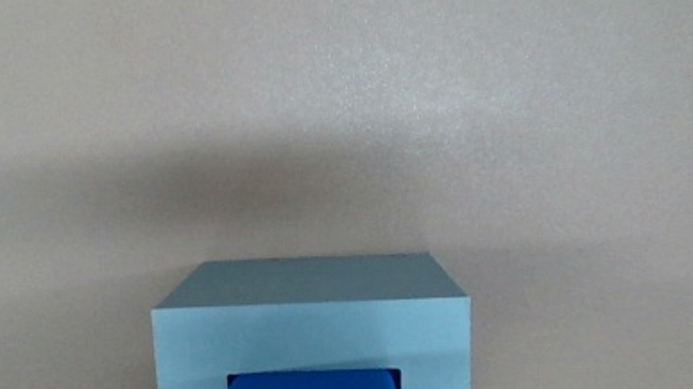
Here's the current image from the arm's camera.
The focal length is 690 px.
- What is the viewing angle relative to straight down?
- roughly 4 degrees
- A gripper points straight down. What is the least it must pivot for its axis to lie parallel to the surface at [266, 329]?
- roughly 88 degrees
